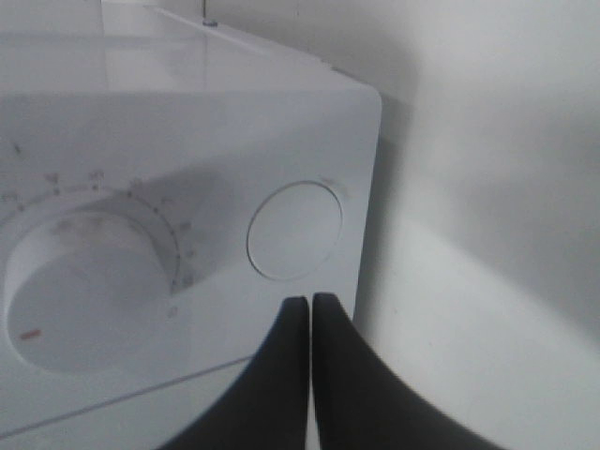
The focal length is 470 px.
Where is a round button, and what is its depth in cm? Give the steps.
Position in the image: (294, 231)
Endpoints: (255, 269), (333, 192)
Span in pixels = √((333 - 255)² + (269 - 192)²) = 110 px
True span ≈ 3.6 cm
Depth = focal length · true span / span in pixels = 470 · 3.6 / 110 = 15.4 cm
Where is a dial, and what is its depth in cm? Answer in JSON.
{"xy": [84, 281], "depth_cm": 10.8}
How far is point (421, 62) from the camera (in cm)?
15.8
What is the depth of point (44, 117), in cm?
10.8
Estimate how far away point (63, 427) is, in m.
0.141
